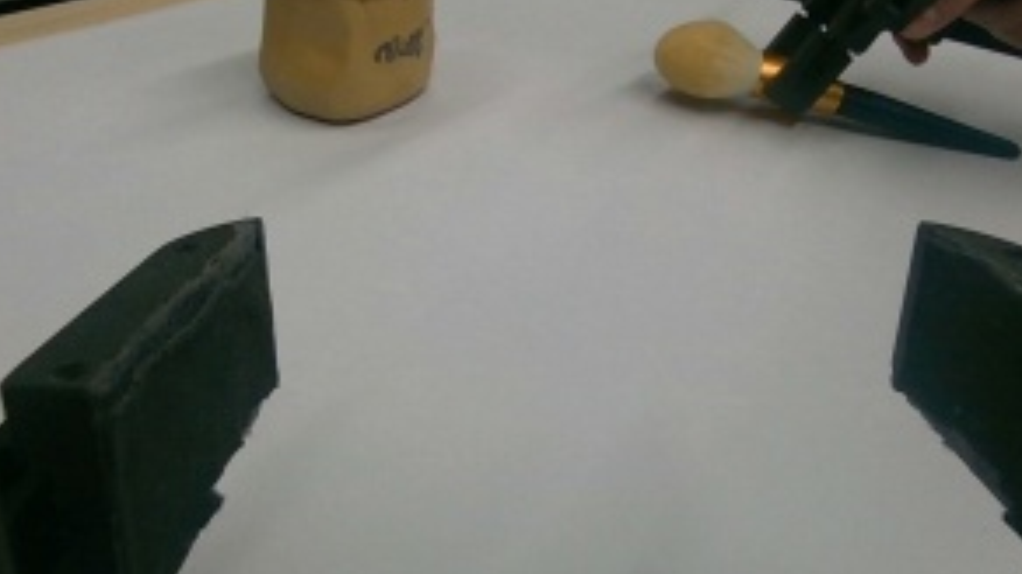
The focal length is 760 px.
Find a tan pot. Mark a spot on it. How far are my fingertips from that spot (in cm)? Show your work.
Where the fingertips would meet: pixel (582, 260), depth ≈ 11.4 cm
Tan pot: pixel (348, 29), depth ≈ 32.8 cm
Ahead = object depth - fingertip depth = 32.8 - 11.4 = 21.4 cm
Right of the fingertips ≈ -8.3 cm
Down from the fingertips ≈ -8.6 cm
Total distance = √(ahead² + right² + down²) = √(21.4² + (-8.3)² + (-8.6)²) = 24.5 cm
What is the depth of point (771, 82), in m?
0.386
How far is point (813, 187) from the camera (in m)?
0.350
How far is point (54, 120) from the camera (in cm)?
32.6
